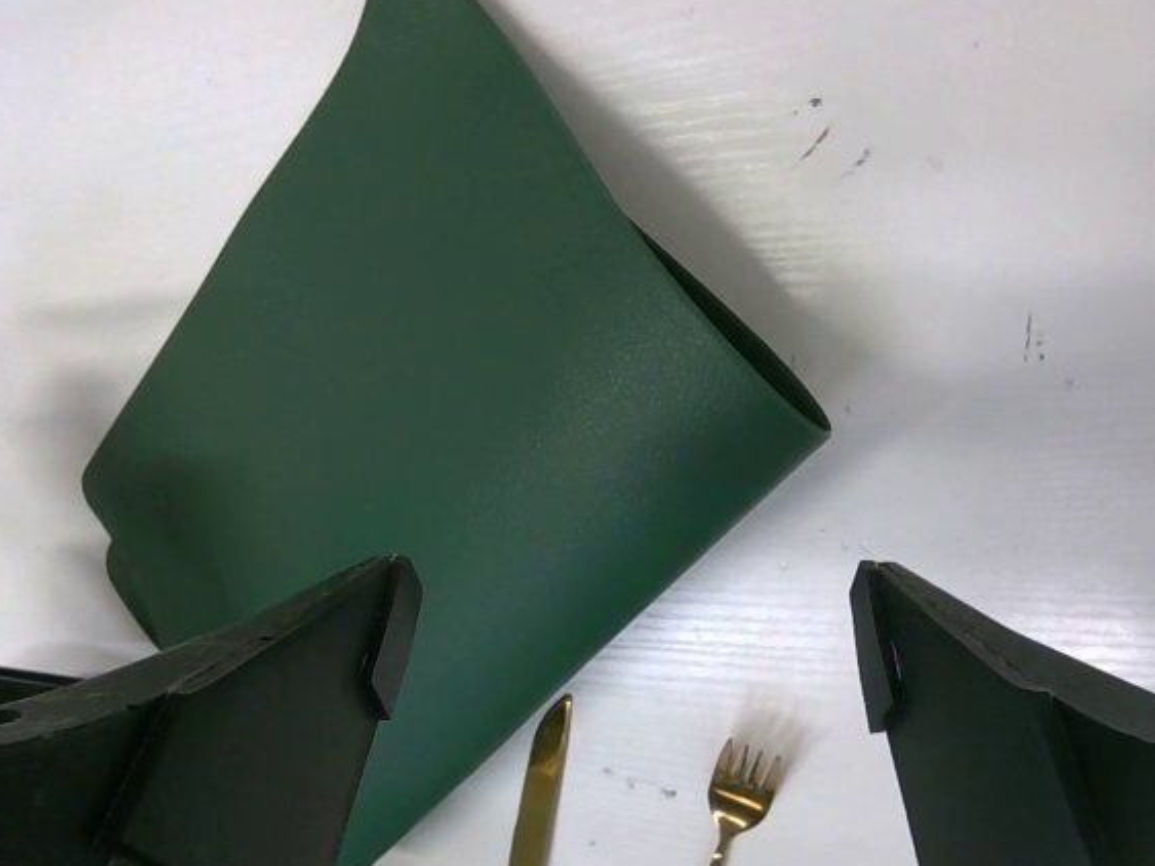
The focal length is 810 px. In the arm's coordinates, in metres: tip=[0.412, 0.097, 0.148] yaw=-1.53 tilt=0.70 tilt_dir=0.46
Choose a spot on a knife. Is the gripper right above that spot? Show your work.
Knife: at (532, 838)
Where the gripper would land: (735, 480)
Offset right in the image ≈ -0.100 m
Offset up in the image ≈ -0.180 m
Image right, in the arm's axes = (cos(yaw), sin(yaw)) = (cos(-1.53), sin(-1.53)) = (0.041, -0.999)
Image up, in the arm's axes = (-sin(yaw), cos(yaw)) = (0.999, 0.041)
Move = offset right × image right + offset up × image up = -0.100 × (0.041, -0.999) + (-0.180) × (0.999, 0.041) = (-0.184, 0.093) m
Goal = tip + move = (0.412, 0.097) + (-0.184, 0.093) = (0.228, 0.190) m
Length of the move = √((-0.184)² + 0.093²) = 0.206 m
Lined up (within 0.02 m)? 0.206 ≥ 0.02, so no
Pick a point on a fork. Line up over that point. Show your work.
Fork: at (741, 789)
Where the gripper would land: (735, 480)
Offset right in the image ≈ -0.008 m
Offset up in the image ≈ -0.134 m
Image right, in the arm's axes = (cos(yaw), sin(yaw)) = (cos(-1.53), sin(-1.53)) = (0.041, -0.999)
Image up, in the arm's axes = (-sin(yaw), cos(yaw)) = (0.999, 0.041)
Move = offset right × image right + offset up × image up = -0.008 × (0.041, -0.999) + (-0.134) × (0.999, 0.041) = (-0.134, 0.002) m
Goal = tip + move = (0.412, 0.097) + (-0.134, 0.002) = (0.278, 0.099) m
Length of the move = √((-0.134)² + 0.002²) = 0.134 m
Already lined up (within 0.02 m)? 0.134 ≥ 0.02, so no
